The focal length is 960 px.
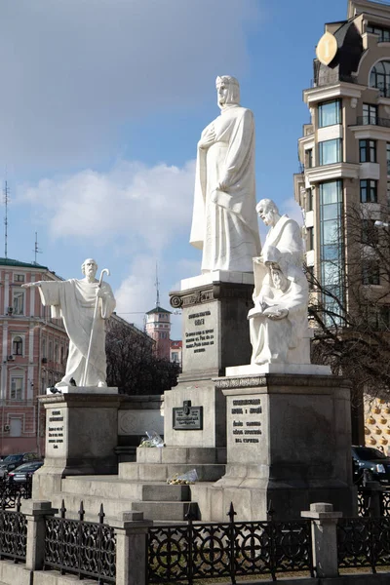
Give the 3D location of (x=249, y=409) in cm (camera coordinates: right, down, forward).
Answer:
(72, 155, 1280)

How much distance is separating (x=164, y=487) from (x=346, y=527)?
10.9 feet

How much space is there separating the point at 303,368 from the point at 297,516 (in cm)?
195

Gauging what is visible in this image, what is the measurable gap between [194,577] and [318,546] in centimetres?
138

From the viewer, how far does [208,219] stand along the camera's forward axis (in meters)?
16.7

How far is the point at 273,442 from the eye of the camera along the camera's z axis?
12.4 meters

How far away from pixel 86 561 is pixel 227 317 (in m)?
6.10

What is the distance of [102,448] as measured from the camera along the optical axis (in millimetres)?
18828

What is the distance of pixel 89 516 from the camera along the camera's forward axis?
13.4 metres

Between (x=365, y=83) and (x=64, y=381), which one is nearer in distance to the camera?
(x=64, y=381)

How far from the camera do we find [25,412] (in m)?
77.1

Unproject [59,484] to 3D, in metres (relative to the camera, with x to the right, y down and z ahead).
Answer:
(-2.49, 3.53, 17.77)

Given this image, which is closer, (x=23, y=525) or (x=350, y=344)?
(x=23, y=525)

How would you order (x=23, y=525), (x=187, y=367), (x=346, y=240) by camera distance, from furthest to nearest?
1. (x=346, y=240)
2. (x=187, y=367)
3. (x=23, y=525)

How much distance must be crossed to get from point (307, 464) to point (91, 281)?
8262mm

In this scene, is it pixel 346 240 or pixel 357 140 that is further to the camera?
pixel 357 140

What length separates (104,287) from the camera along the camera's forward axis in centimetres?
1947

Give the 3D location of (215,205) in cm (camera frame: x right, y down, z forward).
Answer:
(36, -150, 1659)

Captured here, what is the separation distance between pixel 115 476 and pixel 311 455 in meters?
5.06

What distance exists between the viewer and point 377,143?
53.5 meters

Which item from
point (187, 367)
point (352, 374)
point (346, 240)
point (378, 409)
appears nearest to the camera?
point (187, 367)

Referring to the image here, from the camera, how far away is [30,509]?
38.1ft

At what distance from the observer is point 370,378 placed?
30.8 m
